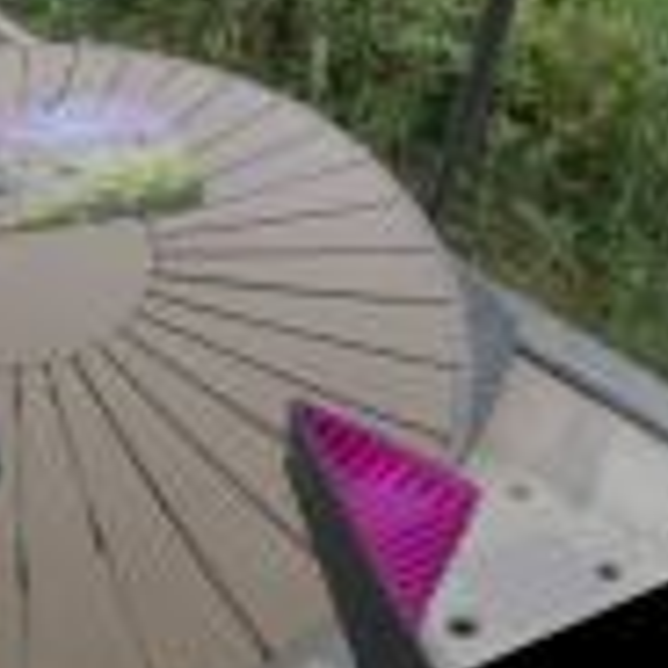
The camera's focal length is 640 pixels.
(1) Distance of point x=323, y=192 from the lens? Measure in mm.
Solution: 666
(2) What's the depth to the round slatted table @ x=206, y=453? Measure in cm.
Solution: 44.8
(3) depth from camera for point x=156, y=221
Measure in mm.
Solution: 578
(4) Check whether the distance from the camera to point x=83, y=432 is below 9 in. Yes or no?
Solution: No.
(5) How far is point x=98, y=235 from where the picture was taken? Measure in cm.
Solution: 54.9
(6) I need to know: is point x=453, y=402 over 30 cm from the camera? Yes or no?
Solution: Yes.
